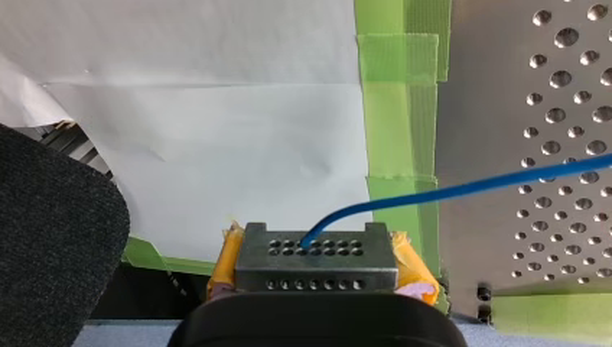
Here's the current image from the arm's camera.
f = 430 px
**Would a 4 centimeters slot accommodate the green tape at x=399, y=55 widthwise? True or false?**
True

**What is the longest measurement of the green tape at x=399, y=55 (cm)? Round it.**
Probably 4 centimeters.

